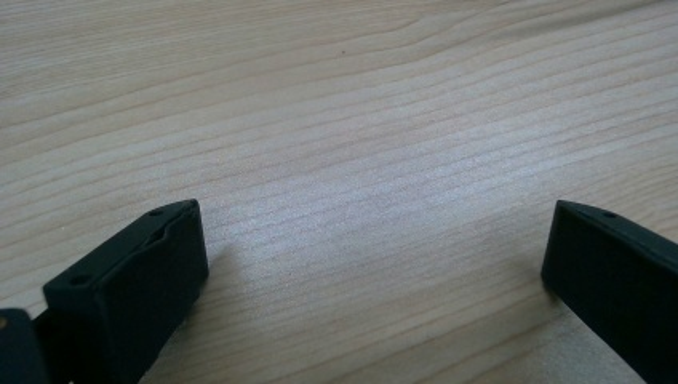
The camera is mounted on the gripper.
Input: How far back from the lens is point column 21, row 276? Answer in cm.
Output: 9.6
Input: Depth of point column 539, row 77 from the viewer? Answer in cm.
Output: 12.8
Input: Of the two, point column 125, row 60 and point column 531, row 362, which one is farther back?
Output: point column 125, row 60
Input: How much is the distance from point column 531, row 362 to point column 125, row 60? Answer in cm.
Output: 16.7
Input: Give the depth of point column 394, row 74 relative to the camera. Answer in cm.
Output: 12.9
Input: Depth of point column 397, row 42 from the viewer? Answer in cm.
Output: 13.6
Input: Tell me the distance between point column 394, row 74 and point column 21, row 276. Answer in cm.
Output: 13.2
